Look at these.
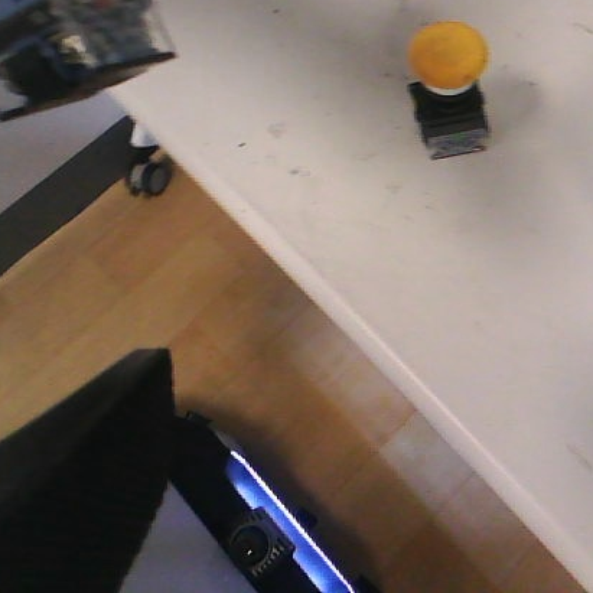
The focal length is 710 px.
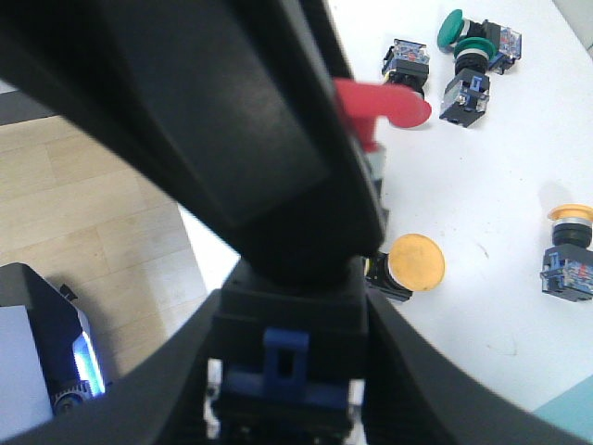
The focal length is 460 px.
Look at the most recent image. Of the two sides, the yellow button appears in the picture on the right.
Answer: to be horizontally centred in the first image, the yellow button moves left.
